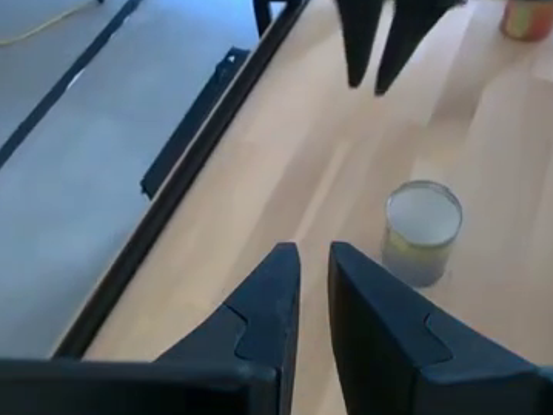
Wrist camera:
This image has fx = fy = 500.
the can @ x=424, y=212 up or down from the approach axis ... Down
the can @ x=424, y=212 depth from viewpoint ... 43.7 cm
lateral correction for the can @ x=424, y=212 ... Right
